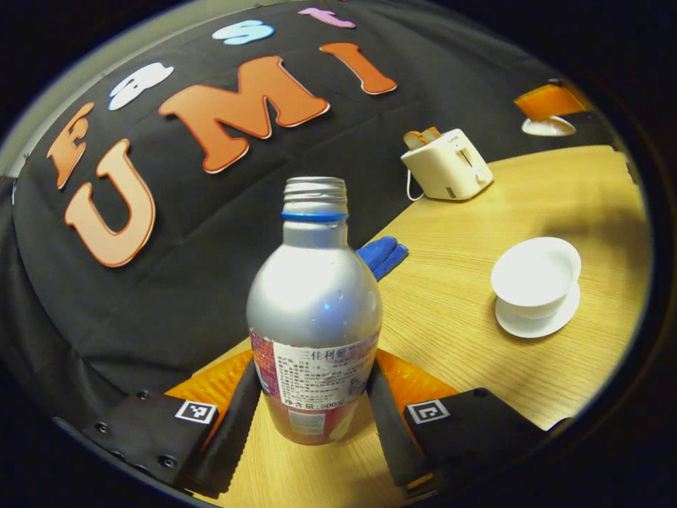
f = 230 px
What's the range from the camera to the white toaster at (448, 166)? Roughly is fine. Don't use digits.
Three hundred fifty-four millimetres
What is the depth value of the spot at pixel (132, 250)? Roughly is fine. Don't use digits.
Three hundred three millimetres
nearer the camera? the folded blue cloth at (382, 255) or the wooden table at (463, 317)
The wooden table
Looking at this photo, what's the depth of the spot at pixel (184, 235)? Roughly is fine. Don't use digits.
Three hundred fifty-three millimetres
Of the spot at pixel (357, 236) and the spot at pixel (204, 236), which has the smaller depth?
The spot at pixel (204, 236)
